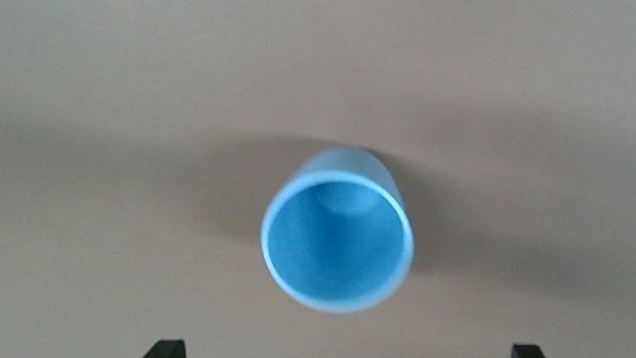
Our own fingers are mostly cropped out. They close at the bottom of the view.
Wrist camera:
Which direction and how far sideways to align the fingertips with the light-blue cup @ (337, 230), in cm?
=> 2 cm left
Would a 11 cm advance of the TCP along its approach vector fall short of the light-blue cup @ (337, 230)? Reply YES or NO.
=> YES
